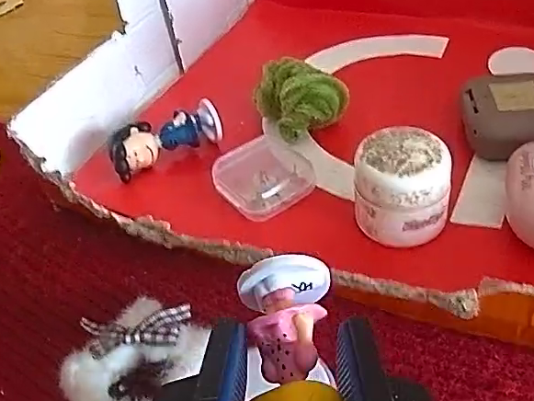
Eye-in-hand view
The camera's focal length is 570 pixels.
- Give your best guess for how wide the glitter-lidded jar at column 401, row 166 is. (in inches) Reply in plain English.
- Just about 1.3 in.
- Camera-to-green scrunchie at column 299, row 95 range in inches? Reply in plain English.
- About 9.7 in from the camera.
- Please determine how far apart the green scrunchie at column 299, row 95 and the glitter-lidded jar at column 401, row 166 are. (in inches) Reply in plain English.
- Around 2.9 in.
